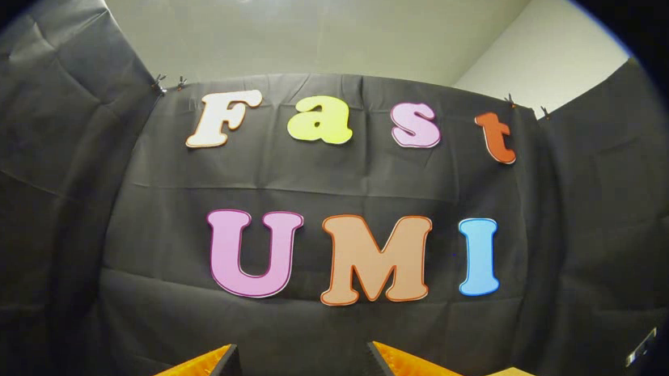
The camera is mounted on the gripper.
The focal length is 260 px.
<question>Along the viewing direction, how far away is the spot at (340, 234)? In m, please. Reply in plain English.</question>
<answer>The spot at (340, 234) has a depth from the camera of 0.688 metres.</answer>
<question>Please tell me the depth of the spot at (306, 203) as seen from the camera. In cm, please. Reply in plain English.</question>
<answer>The spot at (306, 203) has a depth from the camera of 73.9 centimetres.</answer>
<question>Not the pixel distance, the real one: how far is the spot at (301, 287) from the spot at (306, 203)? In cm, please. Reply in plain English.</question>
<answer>The spot at (301, 287) and the spot at (306, 203) sit about 27.2 centimetres from each other.</answer>
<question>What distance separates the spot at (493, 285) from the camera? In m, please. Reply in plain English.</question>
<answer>Along the camera's viewing axis, the spot at (493, 285) is 0.616 metres out.</answer>
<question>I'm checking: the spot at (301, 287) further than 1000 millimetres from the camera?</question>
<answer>no</answer>
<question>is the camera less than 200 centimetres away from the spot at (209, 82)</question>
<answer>yes</answer>
